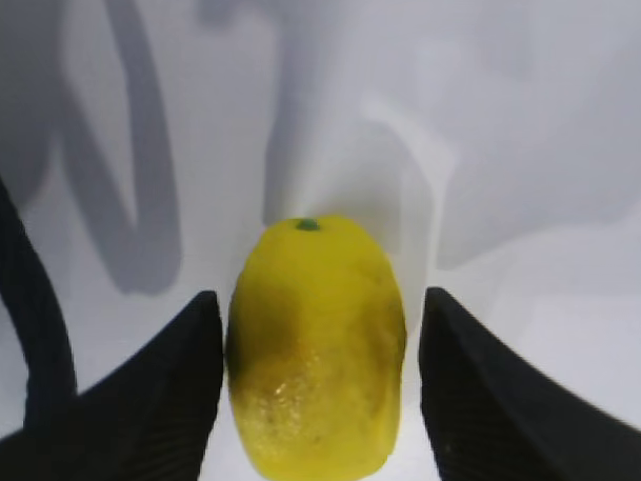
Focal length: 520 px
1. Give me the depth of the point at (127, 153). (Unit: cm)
15.2 cm, roughly.
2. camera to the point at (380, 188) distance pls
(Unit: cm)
Looks like 13.6 cm.
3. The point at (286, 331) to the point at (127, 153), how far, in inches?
It's about 3.1 in.
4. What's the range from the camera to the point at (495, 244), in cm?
13.2 cm.
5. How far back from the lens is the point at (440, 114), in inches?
Around 5.0 in.
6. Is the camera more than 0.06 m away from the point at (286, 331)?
Yes
